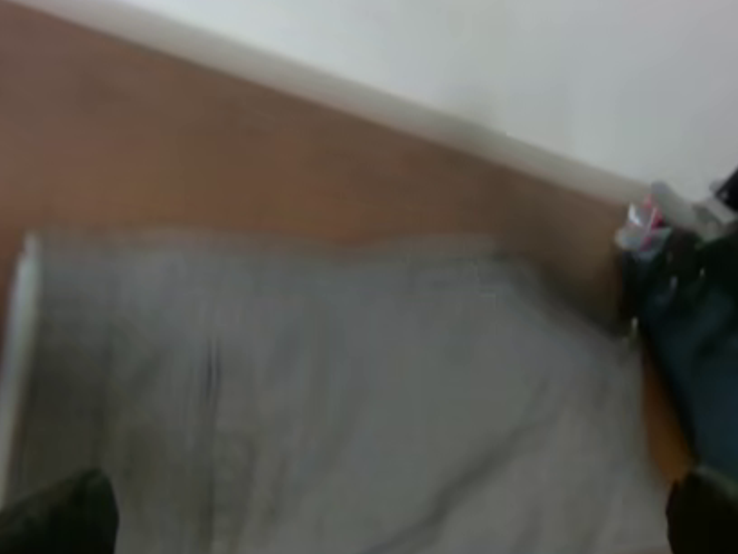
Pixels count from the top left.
From the look of it, the spot at pixel x=380, y=549 is 14.5 inches from the camera.
From the look of it, the spot at pixel x=463, y=176 is 26.1 inches from the camera.
From the look of it, the spot at pixel x=520, y=248 is 25.3 inches from the camera.
From the look of it, the spot at pixel x=259, y=516 is 13.5 inches from the camera.
From the look of it, the spot at pixel x=49, y=127 is 16.6 inches from the camera.
From the look of it, the spot at pixel x=194, y=285 is 16.1 inches from the camera.
The distance between the lens and the spot at pixel x=67, y=496 is 3.3 inches.
